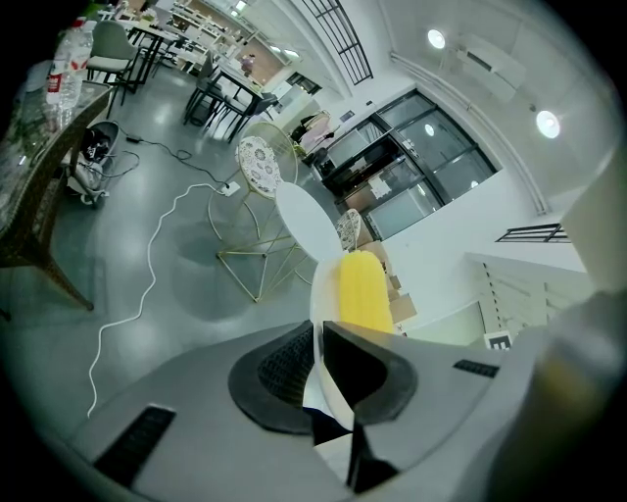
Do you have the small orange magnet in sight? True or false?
false
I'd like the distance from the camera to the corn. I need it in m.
0.14 meters
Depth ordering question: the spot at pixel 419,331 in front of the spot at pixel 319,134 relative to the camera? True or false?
true
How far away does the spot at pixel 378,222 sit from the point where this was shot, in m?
3.86 meters
